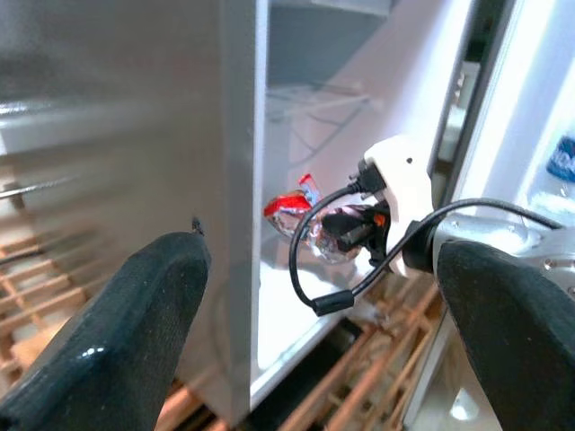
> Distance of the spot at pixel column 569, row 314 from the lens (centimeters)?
It's about 6.3 cm away.
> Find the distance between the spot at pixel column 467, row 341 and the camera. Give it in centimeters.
It's 8.8 cm away.
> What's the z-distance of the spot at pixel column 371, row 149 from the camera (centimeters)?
Maybe 25.7 cm.
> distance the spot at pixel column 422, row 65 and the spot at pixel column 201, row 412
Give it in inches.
Looks like 17.5 in.
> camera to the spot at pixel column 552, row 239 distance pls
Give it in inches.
9.0 in from the camera.
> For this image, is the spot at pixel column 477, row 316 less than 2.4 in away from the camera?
No
